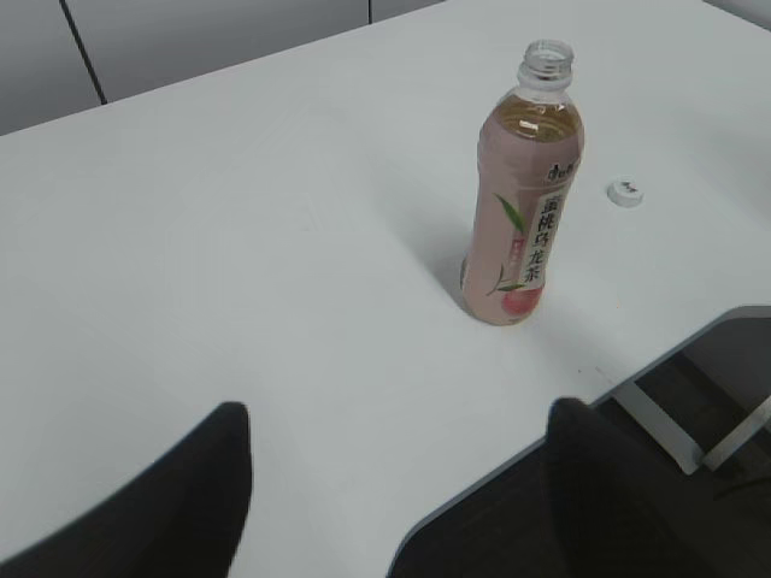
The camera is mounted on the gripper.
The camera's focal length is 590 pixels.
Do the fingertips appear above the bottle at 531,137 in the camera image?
no
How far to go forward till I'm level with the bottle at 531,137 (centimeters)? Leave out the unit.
23.7
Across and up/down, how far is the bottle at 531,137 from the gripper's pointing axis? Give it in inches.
3.0 to the right; 1.0 up
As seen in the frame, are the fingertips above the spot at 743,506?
yes
